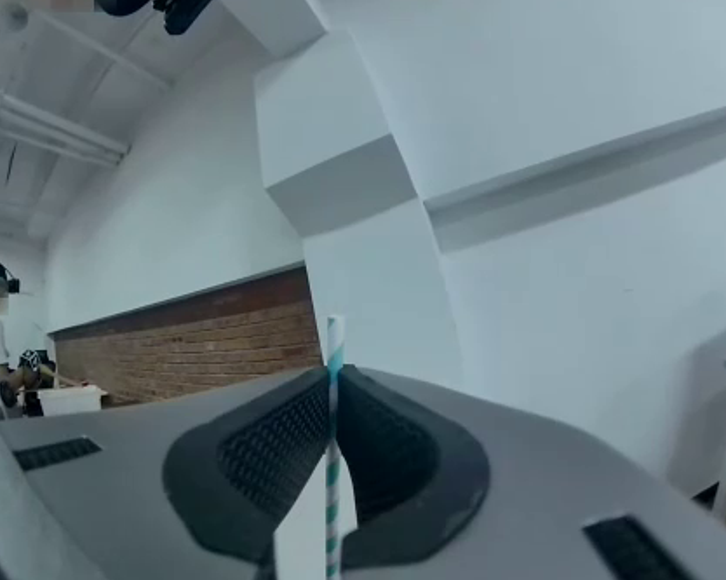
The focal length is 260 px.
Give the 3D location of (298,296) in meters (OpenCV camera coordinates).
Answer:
(-0.259, 0.033, 1.056)

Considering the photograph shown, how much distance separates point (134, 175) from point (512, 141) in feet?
7.47

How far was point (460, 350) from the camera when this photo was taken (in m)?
0.67

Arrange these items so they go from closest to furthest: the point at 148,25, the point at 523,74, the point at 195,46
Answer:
the point at 523,74 → the point at 148,25 → the point at 195,46

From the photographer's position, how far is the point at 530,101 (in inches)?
23.57

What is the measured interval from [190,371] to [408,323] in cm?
126.1

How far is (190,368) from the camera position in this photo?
4.239 ft

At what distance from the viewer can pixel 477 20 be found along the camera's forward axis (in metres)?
0.62

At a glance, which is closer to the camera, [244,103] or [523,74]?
[523,74]

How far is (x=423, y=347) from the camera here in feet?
2.32

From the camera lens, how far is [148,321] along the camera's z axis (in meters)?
1.45

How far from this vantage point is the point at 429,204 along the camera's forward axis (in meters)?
0.76

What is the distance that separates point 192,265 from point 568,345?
1.51m

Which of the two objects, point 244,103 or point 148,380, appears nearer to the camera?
point 244,103

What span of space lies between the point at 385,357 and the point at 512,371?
41.4 cm

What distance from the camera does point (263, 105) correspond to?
0.71 meters

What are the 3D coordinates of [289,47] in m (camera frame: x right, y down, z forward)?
(-0.245, -0.838, 0.657)
